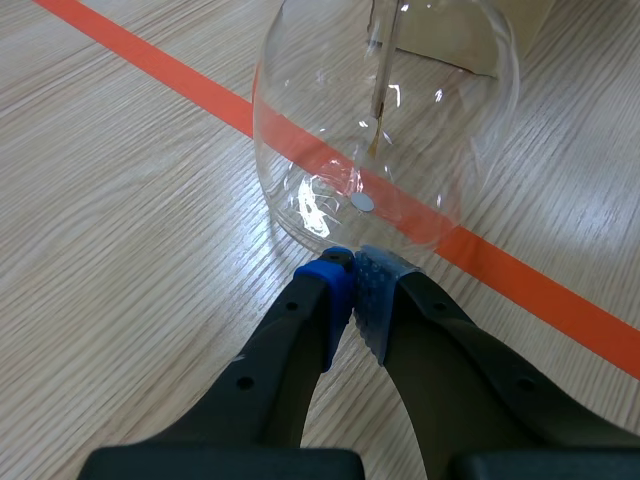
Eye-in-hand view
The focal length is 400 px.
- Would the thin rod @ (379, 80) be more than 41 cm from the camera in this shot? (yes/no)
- no
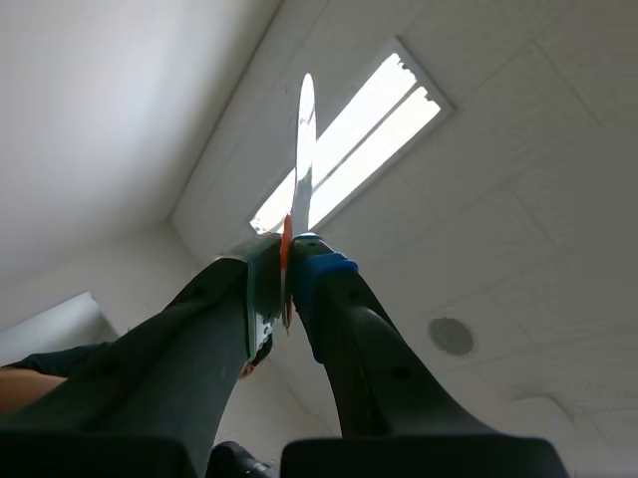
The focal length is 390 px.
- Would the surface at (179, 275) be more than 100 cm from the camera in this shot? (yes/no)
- yes
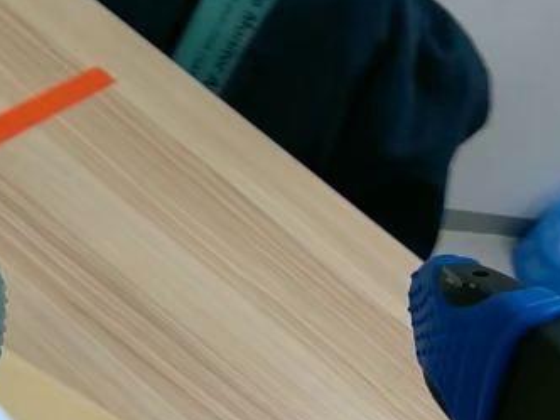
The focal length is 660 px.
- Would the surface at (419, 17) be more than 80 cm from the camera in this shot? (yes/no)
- no
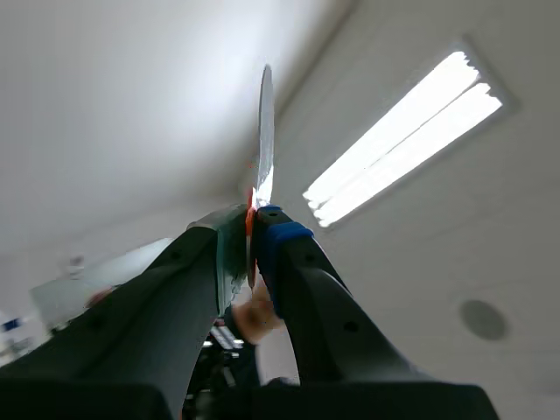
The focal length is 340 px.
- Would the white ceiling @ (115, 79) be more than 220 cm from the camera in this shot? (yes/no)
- no
